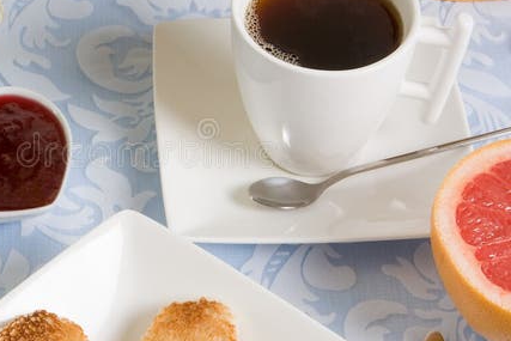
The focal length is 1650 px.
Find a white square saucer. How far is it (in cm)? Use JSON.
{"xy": [238, 156], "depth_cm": 80.8}
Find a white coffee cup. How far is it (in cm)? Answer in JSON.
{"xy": [335, 97], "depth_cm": 75.3}
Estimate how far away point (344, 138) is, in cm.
77.5
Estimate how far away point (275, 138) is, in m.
0.79
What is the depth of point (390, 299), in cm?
76.4
